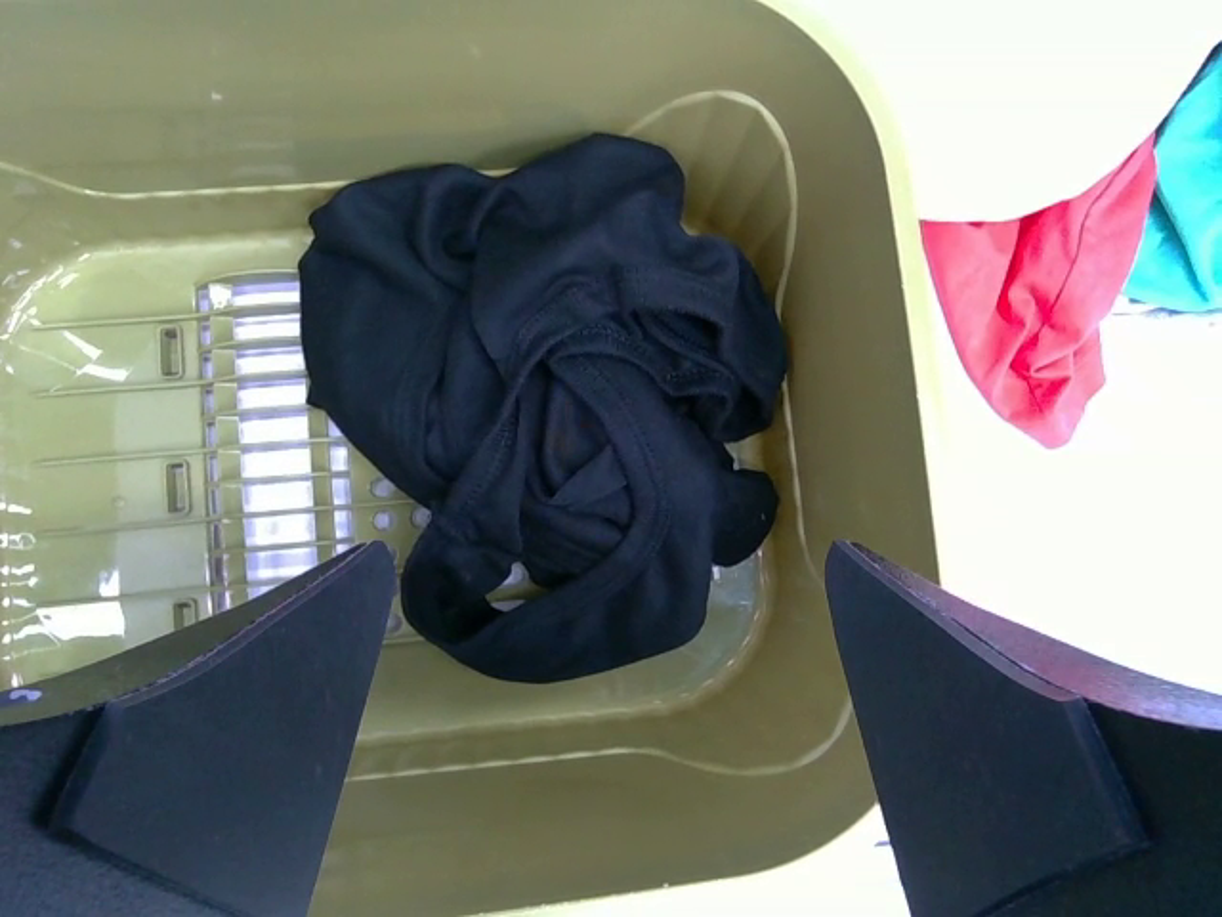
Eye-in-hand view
How wide is the crumpled black fabric garment from the gripper's point of view?
a: 18.1 cm
b: 36.8 cm
a
What's the range from the camera to the crumpled black fabric garment?
a: 19.9 cm
b: 28.6 cm
b
